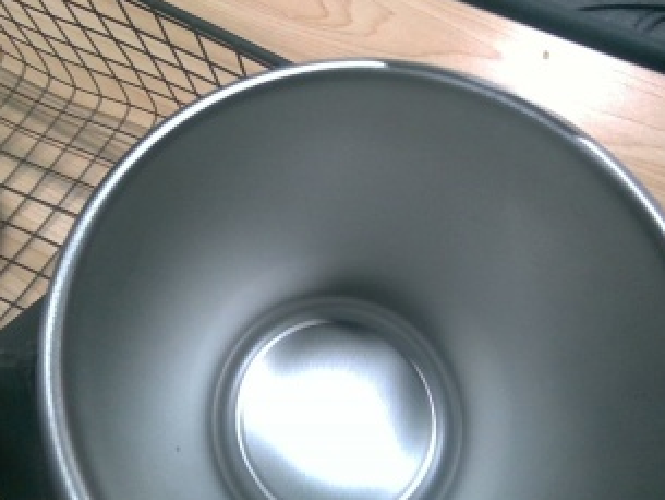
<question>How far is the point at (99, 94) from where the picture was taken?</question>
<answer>about 19.9 centimetres</answer>
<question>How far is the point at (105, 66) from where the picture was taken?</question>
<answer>about 20.6 centimetres</answer>
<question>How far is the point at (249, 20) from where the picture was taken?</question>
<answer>about 22.4 centimetres</answer>
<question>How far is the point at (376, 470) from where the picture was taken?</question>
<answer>about 10.7 centimetres</answer>
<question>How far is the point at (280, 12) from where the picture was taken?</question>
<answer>about 22.8 centimetres</answer>
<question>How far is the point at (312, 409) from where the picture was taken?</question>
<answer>about 11.2 centimetres</answer>
